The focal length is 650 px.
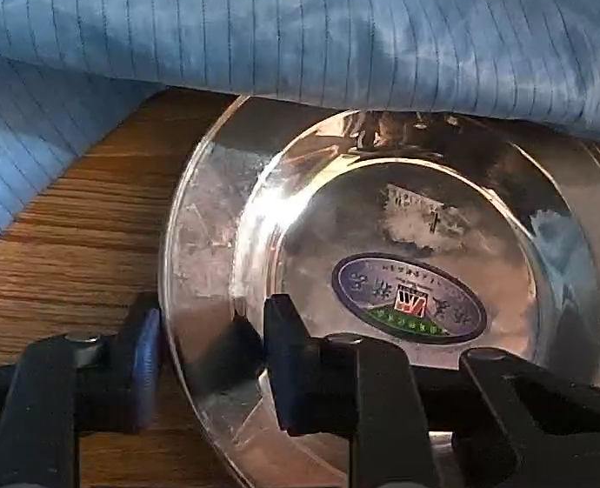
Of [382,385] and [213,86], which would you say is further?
[213,86]

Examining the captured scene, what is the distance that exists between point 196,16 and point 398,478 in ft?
0.34

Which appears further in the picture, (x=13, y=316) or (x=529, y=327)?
(x=529, y=327)

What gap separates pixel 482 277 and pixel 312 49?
88mm

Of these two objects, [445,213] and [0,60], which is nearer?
[0,60]

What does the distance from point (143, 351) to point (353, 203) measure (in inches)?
3.51

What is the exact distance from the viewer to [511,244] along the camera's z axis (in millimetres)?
193

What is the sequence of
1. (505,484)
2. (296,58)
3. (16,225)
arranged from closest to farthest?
(505,484), (296,58), (16,225)

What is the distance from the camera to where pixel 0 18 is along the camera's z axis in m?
0.12

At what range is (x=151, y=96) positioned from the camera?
0.19 meters

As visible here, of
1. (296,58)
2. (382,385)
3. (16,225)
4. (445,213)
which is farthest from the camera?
(445,213)

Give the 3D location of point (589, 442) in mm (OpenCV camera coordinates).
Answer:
(36, 25, 74)

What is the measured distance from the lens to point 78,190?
176 mm

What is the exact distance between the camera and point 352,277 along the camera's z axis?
7.02 inches

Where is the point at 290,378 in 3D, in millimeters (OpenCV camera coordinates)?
(-1, 23, 110)

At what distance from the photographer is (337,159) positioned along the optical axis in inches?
7.20

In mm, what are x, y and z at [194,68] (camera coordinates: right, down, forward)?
(-23, -38, 138)

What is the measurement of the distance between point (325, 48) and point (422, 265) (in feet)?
0.24

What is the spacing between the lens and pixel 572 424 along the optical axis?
3.41 inches

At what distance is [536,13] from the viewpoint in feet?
0.51

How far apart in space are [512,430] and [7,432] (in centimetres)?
6.2

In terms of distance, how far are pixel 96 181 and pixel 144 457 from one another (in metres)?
0.08

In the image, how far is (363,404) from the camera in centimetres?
8.6
